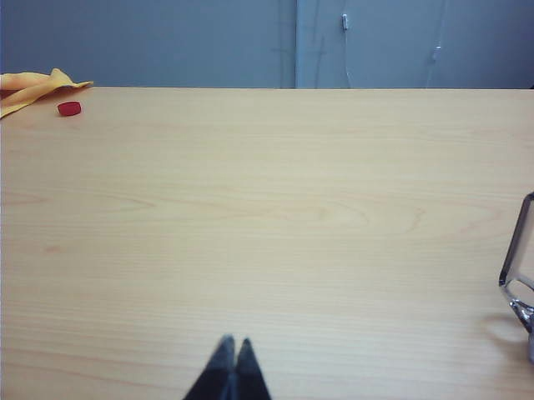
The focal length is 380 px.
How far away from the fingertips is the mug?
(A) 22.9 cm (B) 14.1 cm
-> (A)
